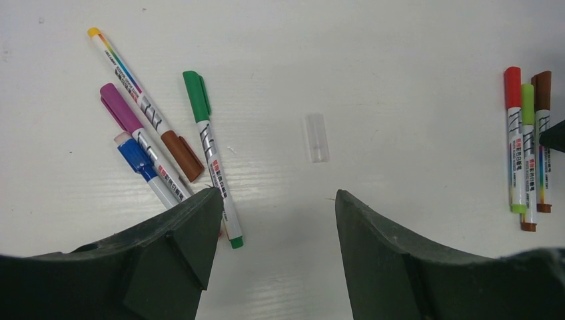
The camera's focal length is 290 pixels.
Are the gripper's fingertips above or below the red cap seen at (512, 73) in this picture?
Below.
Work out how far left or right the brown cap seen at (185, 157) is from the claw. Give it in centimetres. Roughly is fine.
Left 7 cm.
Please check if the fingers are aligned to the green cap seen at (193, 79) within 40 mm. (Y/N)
N.
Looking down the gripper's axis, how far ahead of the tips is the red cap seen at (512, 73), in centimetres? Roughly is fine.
Around 16 cm.
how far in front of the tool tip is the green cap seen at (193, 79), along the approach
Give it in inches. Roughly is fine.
Around 4 in.
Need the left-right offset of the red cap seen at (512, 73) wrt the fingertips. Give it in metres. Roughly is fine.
Right 0.22 m.
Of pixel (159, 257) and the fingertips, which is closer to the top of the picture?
The fingertips.
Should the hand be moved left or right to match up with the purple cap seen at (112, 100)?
Left.
